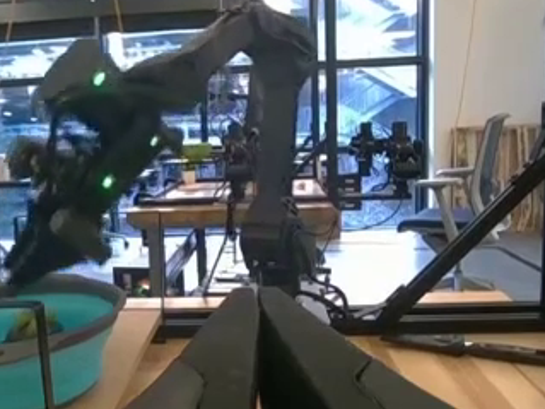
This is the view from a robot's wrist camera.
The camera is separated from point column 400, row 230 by 3.6 m.
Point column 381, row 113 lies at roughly 4.5 m from the camera.
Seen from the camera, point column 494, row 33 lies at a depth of 4.2 m.
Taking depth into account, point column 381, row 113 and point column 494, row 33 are 1.0 m apart.
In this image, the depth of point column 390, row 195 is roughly 2.4 m.
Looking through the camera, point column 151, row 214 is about 2.1 m away.
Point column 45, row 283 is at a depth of 0.6 m.
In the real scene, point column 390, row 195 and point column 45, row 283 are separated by 2.0 m, point to point.
